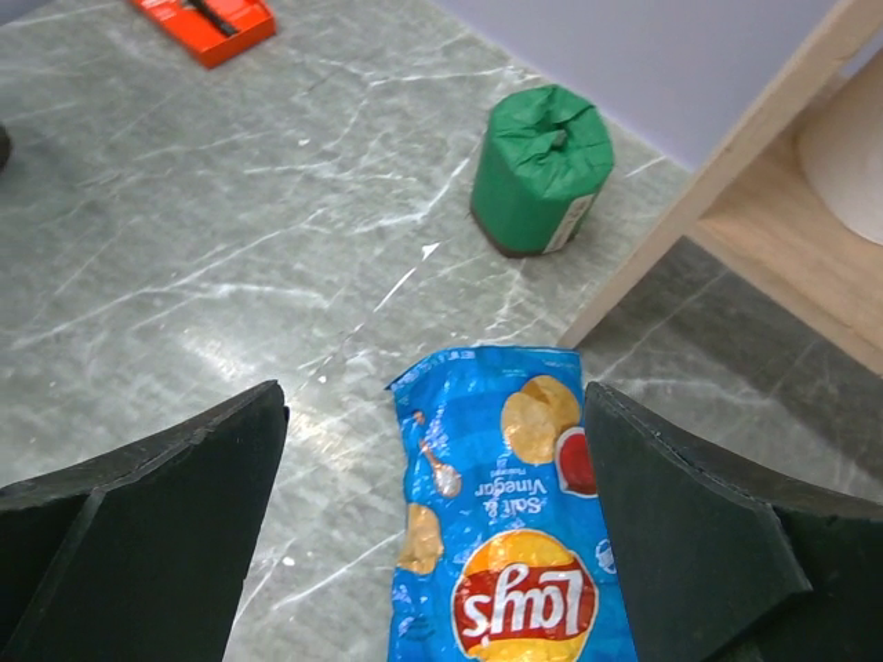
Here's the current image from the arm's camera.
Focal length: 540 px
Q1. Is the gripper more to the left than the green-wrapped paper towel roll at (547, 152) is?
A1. yep

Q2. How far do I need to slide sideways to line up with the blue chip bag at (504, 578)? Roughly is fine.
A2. Roughly 4 cm to the right.

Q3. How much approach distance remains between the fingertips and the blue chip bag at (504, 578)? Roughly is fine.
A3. Around 3 cm forward.

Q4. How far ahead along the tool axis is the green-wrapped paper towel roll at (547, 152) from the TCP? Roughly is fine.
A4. 31 cm more.

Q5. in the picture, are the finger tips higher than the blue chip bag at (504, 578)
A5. Yep.

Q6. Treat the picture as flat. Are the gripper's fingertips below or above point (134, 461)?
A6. In the picture, the gripper's fingertips are above point (134, 461).

